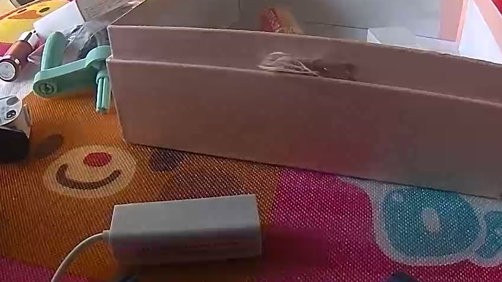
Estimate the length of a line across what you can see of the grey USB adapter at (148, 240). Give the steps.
Real size: about 2.6 cm
Opposite edges: (141, 202), (153, 265)
Size in the image = sqrt((153 - 141)^2 + (265 - 202)^2) = 64 px
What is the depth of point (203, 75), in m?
0.199
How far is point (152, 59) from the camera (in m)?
0.202
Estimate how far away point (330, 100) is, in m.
0.188
